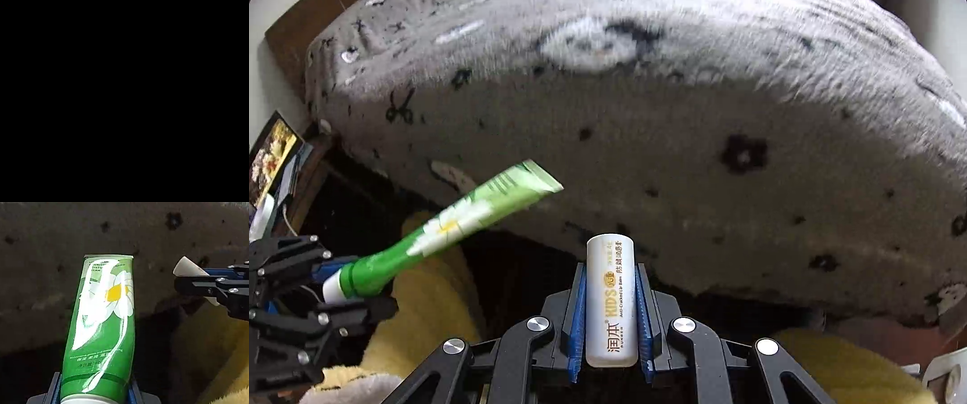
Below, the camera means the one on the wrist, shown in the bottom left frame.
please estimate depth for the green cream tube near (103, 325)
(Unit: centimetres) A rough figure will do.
Relative to the camera, the green cream tube near (103, 325) sits at a depth of 12 centimetres.
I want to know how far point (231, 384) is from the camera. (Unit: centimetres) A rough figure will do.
Along the camera's viewing axis, point (231, 384) is 33 centimetres out.
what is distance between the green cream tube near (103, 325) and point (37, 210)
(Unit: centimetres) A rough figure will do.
The distance from the green cream tube near (103, 325) to point (37, 210) is 14 centimetres.
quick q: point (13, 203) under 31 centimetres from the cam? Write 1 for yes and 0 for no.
1
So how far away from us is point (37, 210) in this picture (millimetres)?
Looking through the camera, point (37, 210) is about 190 millimetres away.
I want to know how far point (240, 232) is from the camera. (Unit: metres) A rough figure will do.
Point (240, 232) appears at a camera distance of 0.36 metres.
